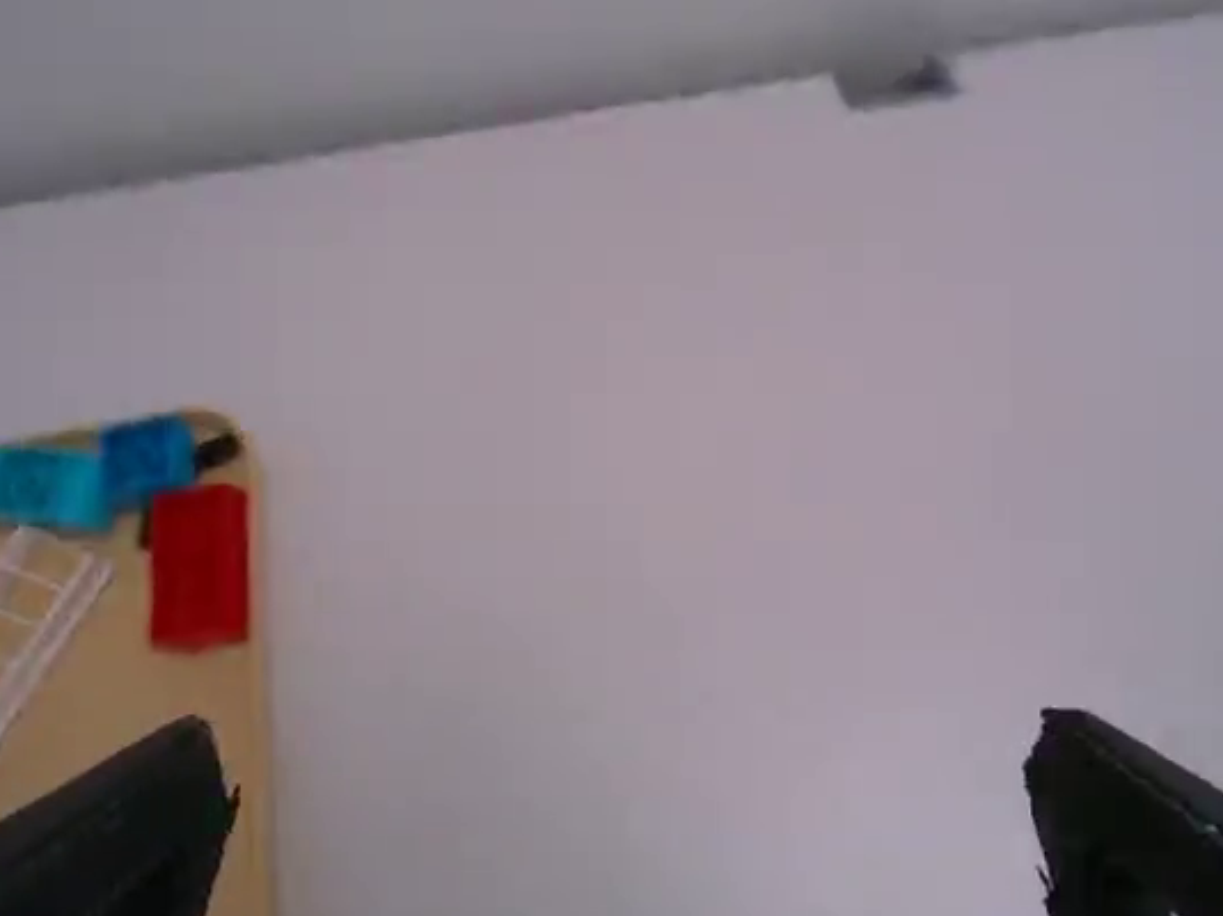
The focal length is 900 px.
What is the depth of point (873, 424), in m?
0.40
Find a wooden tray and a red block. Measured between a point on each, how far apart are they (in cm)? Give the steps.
Wooden tray: at (111, 688), depth ~ 35.7 cm
Red block: at (198, 523), depth ~ 36.6 cm
Offset across the image ~ 7.3 cm
Depth offset = 36.6 - 35.7 = 0.9 cm
Total distance = sqrt(offset across the image**2 + depth offset**2) = sqrt(7.3**2 + 0.9**2) = 7.4 cm
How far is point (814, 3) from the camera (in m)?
0.49
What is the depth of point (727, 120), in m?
0.49
